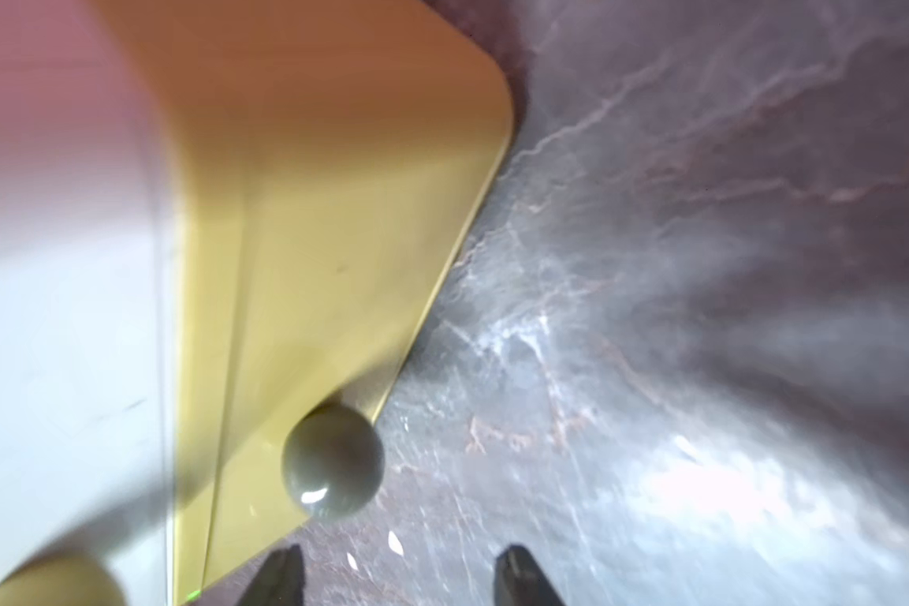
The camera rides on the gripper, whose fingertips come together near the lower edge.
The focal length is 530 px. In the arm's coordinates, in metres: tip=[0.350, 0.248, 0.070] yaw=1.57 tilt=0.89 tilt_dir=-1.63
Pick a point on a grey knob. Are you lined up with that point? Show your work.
Grey knob: at (333, 450)
Where the gripper would land if it went straight down: (572, 443)
Error right in the image ≈ -0.042 m
Error up in the image ≈ -0.009 m
Image right, in the arm's axes = (cos(yaw), sin(yaw)) = (cos(1.57), sin(1.57)) = (0.001, 1.000)
Image up, in the arm's axes = (-sin(yaw), cos(yaw)) = (-1.000, 0.001)
Move = error right × image right + error up × image up = -0.042 × (0.001, 1.000) + (-0.009) × (-1.000, 0.001) = (0.009, -0.042) m
Goal = tip + move = (0.350, 0.248) + (0.009, -0.042) = (0.359, 0.206) m
Length of the move = √(0.009² + (-0.042)²) = 0.043 m
Lined up (within 0.02 m)? 0.043 ≥ 0.02, so no
